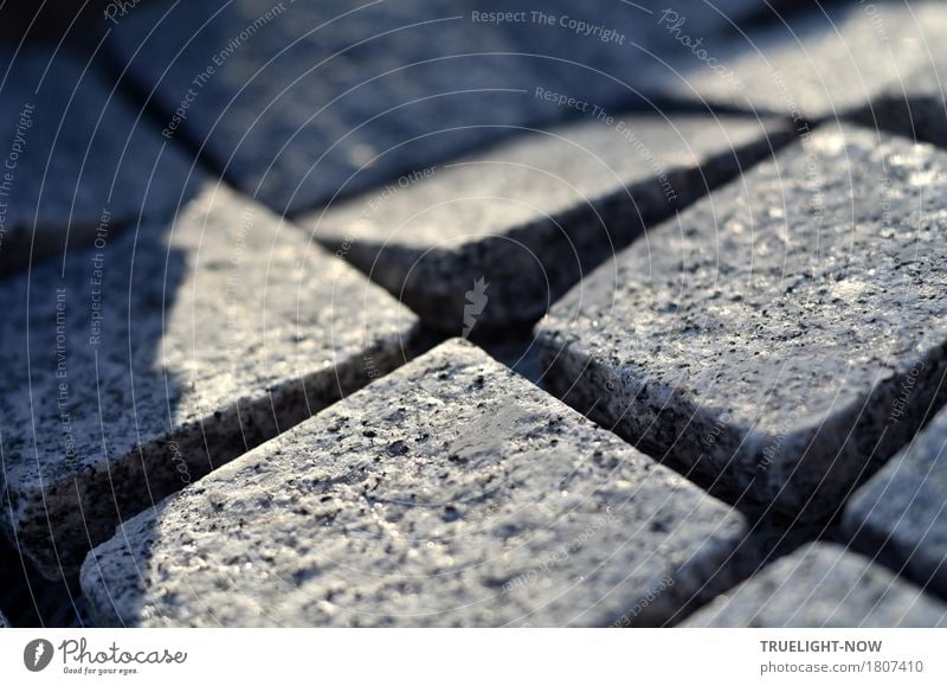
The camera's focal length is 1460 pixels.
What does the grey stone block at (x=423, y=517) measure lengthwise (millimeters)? 130 millimetres.
